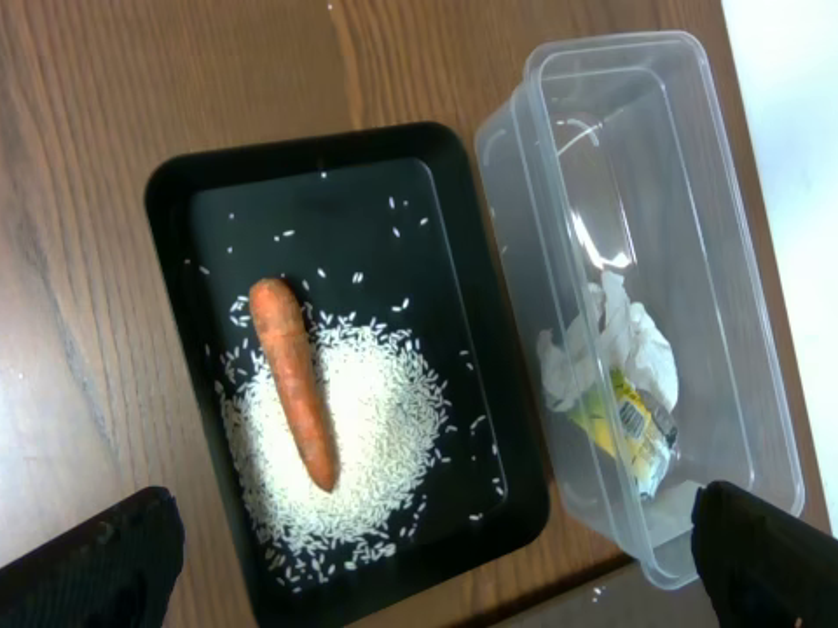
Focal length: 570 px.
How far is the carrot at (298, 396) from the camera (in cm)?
33.5
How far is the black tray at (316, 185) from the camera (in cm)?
34.4
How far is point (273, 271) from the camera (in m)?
0.346
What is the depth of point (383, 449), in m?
0.364
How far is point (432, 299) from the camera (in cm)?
38.2
